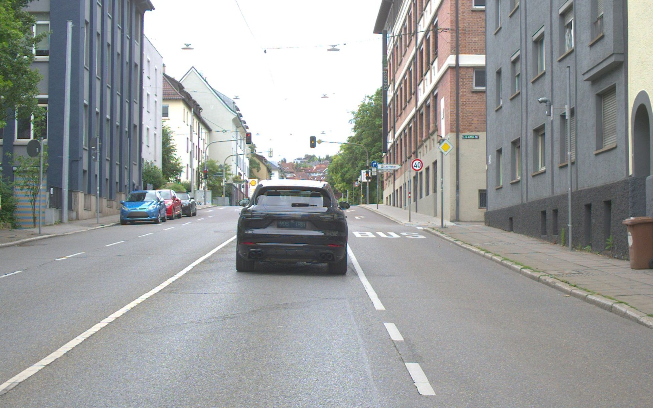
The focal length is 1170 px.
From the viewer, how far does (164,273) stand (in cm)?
2046

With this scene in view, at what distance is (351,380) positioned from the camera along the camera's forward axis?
30.5 feet

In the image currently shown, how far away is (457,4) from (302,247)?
3746 centimetres

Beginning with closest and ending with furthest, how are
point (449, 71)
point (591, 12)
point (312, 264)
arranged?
1. point (312, 264)
2. point (591, 12)
3. point (449, 71)

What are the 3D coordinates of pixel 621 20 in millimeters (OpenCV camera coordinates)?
(5989, -3590, 23463)

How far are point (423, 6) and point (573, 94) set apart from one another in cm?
4562

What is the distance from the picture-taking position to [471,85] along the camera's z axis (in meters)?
53.1

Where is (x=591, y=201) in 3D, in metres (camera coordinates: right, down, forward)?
(6.12, 0.05, 26.65)

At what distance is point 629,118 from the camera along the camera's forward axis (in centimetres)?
2361

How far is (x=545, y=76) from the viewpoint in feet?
108

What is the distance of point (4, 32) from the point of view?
108ft

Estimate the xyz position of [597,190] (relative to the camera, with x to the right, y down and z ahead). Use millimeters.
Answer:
(6196, -218, 26480)

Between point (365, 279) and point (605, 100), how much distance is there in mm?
8713

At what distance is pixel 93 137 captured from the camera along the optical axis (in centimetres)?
5348

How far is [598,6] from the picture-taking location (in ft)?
84.1

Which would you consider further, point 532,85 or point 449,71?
point 449,71

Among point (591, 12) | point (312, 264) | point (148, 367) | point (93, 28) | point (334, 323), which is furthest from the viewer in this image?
point (93, 28)

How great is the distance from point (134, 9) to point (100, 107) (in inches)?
448

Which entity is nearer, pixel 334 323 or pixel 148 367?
pixel 148 367

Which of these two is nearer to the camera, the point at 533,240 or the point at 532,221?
the point at 533,240

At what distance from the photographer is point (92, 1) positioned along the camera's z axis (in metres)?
53.3

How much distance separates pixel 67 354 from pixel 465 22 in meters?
44.6

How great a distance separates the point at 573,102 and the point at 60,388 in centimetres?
2232
